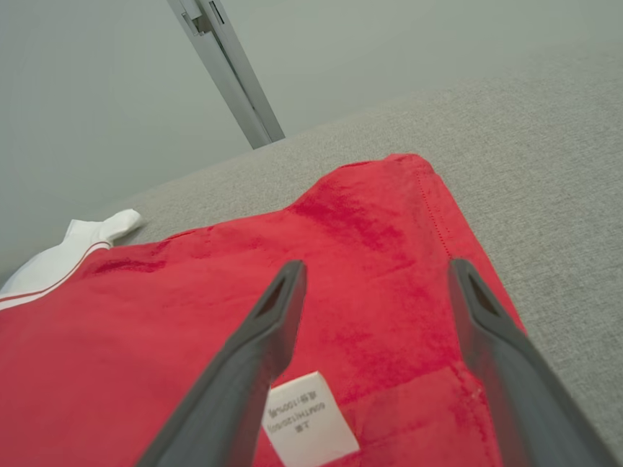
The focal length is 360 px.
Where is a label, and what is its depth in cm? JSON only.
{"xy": [308, 423], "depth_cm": 12.2}
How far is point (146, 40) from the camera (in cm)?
58.7
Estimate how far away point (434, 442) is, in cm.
12.4
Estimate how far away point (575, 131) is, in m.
0.242
